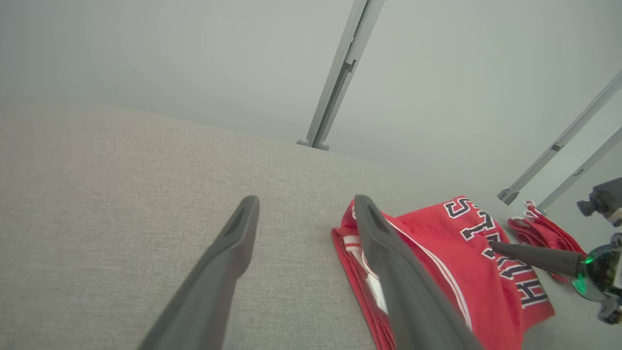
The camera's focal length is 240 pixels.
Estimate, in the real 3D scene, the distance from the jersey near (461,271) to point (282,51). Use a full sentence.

From the jersey near (461,271) to point (282,51) it is 0.614 m.

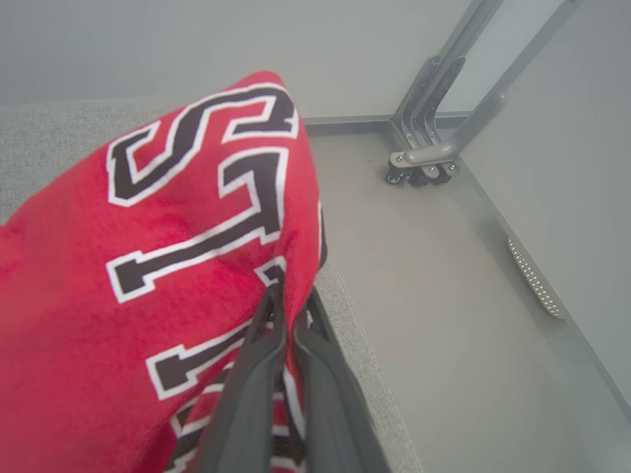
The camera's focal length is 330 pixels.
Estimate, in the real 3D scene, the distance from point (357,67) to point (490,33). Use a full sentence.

From point (357,67) to point (490,33) it is 0.274 m.

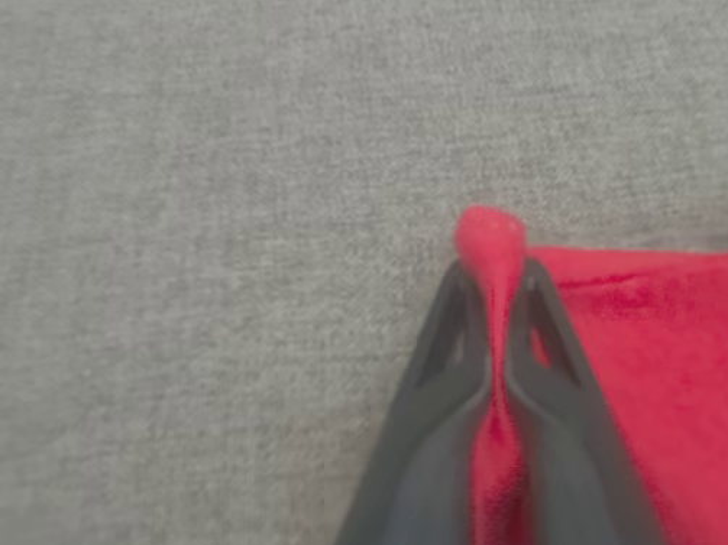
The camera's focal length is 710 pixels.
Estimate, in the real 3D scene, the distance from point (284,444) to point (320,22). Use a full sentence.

From point (284,444) to point (320,22) it is 0.077 m.

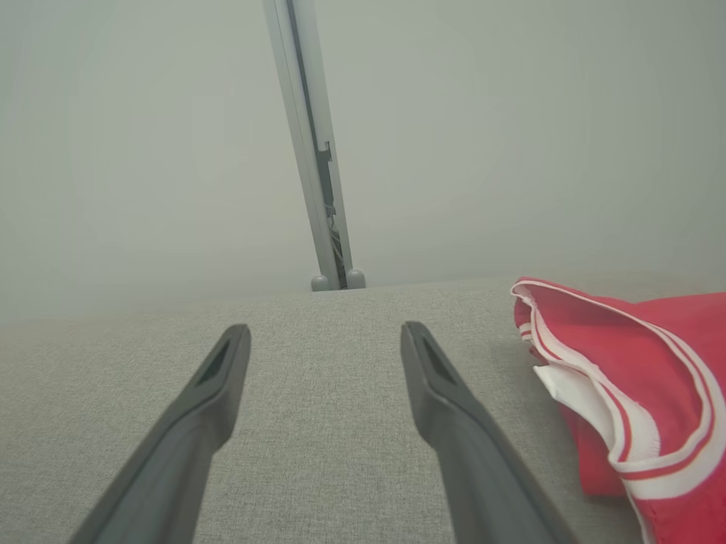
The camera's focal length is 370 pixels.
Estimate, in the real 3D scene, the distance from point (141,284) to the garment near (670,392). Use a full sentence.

From point (141,284) to the garment near (670,392) it is 0.899 m.

